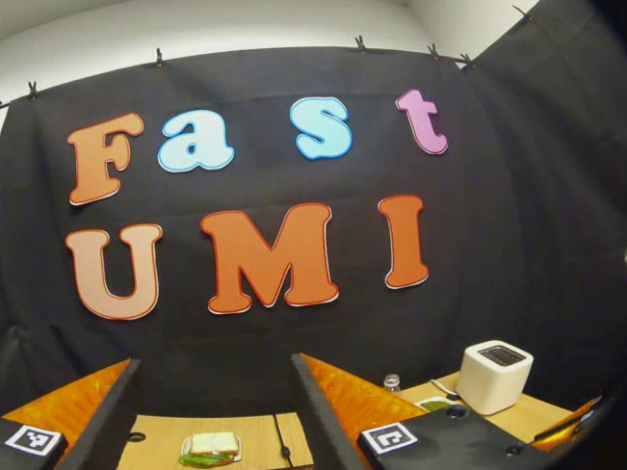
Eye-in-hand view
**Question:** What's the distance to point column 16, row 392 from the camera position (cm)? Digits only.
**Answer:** 44.9

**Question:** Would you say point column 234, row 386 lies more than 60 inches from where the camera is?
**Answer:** nope

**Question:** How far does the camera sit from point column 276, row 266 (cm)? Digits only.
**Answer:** 74.1

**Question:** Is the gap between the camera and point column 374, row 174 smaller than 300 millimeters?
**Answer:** nope

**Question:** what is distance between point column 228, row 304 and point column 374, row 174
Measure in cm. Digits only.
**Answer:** 52.9

